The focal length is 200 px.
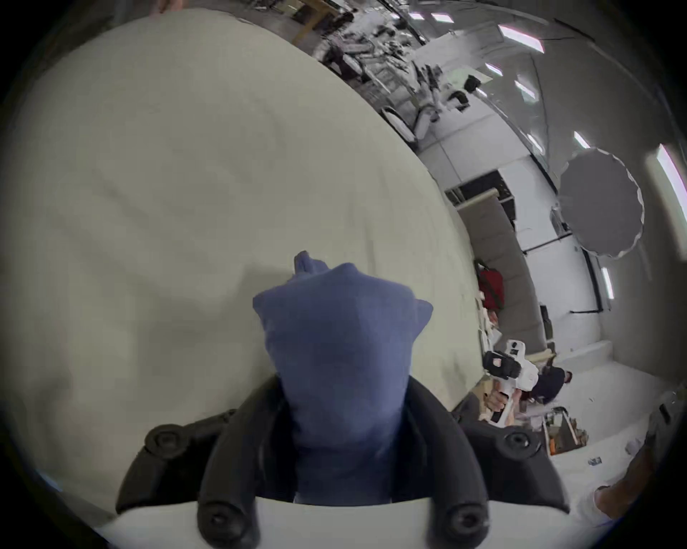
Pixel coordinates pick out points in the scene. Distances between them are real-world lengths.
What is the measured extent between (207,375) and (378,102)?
3612mm

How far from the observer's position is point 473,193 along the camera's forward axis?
3.708 meters

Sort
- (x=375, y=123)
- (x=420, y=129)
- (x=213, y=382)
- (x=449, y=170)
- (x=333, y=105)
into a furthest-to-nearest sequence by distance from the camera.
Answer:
(x=449, y=170)
(x=420, y=129)
(x=375, y=123)
(x=333, y=105)
(x=213, y=382)

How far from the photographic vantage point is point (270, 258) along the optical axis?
0.167 meters

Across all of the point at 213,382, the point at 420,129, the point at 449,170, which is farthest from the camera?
the point at 449,170

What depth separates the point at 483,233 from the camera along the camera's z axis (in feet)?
3.876

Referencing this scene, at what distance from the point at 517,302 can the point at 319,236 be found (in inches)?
51.13

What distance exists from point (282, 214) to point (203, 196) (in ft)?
0.262

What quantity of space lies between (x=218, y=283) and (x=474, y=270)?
130.2cm

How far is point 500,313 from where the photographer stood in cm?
98.9

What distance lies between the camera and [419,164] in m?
0.923

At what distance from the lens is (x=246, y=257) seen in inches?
5.96

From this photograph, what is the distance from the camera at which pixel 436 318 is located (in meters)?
0.390

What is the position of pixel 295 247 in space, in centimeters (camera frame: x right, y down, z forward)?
(-4.7, -2.6, 19.0)

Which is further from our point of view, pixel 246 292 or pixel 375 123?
pixel 375 123

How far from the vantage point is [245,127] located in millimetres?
185

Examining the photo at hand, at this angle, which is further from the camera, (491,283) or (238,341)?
(491,283)

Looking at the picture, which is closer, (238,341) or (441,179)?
(238,341)

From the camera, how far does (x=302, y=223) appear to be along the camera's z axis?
207mm

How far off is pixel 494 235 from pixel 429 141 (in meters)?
2.746

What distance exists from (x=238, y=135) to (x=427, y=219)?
1.825ft

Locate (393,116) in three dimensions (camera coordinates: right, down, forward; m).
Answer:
(0.595, -1.900, 1.904)

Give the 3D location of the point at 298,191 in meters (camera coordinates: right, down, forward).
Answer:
(-0.052, -0.096, 0.216)
